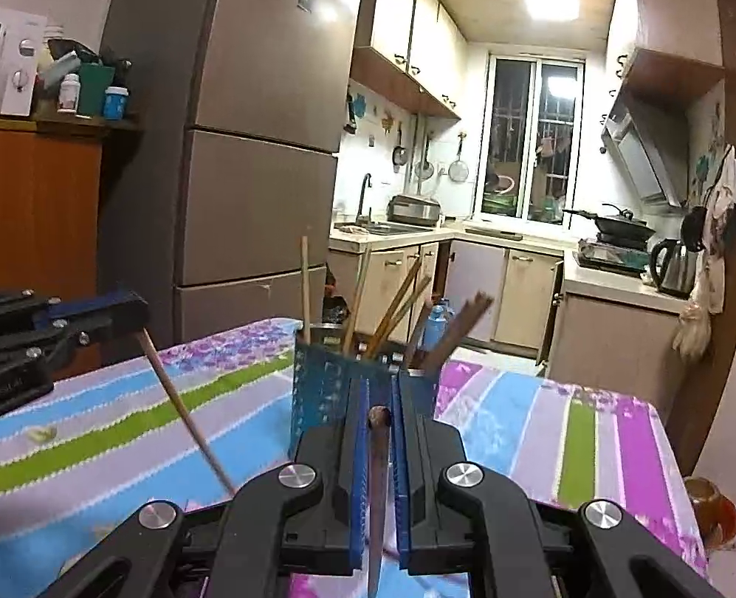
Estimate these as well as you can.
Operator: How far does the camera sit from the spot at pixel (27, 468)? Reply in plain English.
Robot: 0.33 m, roughly.
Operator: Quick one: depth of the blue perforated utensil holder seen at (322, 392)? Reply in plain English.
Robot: About 0.42 m.
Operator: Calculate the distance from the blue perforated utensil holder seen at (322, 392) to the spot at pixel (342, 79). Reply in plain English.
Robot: The distance is about 1.12 m.
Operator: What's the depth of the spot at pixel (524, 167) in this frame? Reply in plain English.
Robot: About 3.32 m.
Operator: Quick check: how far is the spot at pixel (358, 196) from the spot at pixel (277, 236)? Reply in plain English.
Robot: Around 1.71 m, point to point.
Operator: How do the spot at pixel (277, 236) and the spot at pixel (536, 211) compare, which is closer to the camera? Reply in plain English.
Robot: The spot at pixel (277, 236) is closest.
